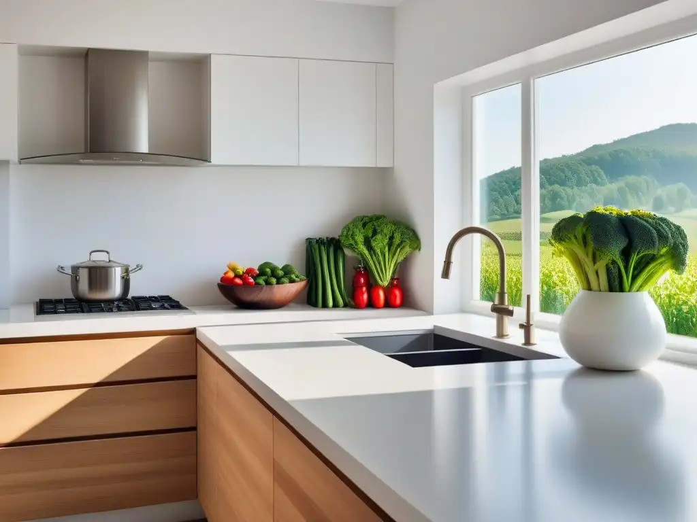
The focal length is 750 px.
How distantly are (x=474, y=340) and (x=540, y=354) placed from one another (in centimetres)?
42

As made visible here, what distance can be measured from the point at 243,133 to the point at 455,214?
1.08 metres

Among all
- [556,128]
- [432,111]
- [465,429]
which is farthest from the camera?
[432,111]

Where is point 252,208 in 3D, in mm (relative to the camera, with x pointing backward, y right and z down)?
(-3855, -495, -273)

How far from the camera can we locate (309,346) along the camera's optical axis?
7.77ft

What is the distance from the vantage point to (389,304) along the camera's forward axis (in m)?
3.73

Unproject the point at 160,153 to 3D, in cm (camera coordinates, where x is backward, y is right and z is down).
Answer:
(-358, -90, -52)

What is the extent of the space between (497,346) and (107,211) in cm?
207

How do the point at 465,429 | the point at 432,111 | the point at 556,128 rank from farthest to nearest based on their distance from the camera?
the point at 432,111 → the point at 556,128 → the point at 465,429

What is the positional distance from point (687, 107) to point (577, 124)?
55 centimetres

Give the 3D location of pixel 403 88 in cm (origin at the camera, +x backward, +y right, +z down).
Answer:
(-373, 28, -86)

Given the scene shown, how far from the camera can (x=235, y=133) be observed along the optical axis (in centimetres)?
354

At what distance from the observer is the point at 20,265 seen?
138 inches

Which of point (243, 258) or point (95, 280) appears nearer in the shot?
point (95, 280)

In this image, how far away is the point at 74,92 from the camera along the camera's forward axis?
11.7 ft

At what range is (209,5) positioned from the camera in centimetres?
350

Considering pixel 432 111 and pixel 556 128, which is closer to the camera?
pixel 556 128

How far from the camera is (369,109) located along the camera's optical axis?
379 cm

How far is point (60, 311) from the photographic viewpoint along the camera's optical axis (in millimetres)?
3129

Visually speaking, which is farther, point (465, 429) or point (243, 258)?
point (243, 258)

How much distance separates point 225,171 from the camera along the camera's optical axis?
3807 mm

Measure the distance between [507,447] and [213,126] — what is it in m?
2.62

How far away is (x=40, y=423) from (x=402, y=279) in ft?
6.04
